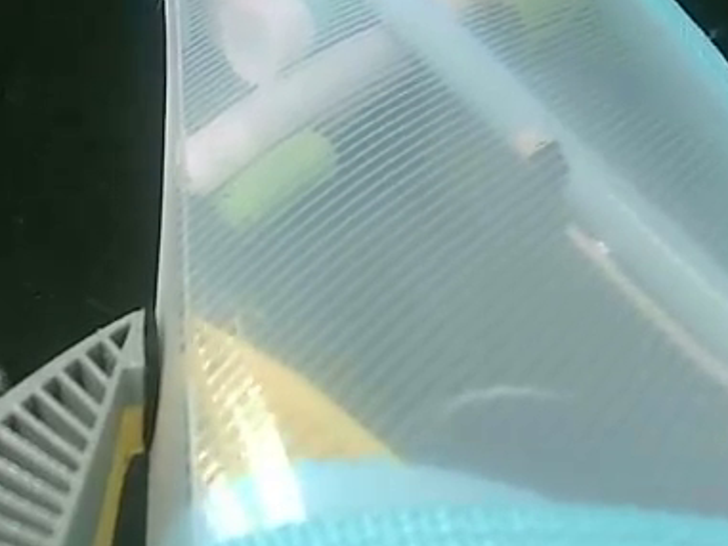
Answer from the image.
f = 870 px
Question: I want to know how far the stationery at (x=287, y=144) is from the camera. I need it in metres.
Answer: 0.200 m

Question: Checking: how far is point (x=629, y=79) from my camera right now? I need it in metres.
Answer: 0.239 m

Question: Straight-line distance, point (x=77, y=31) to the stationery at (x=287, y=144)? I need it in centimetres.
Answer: 7.6 cm

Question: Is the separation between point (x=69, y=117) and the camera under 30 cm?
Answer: Yes

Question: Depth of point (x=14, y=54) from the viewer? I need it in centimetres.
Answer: 22.3 cm

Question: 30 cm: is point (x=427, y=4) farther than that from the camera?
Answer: No

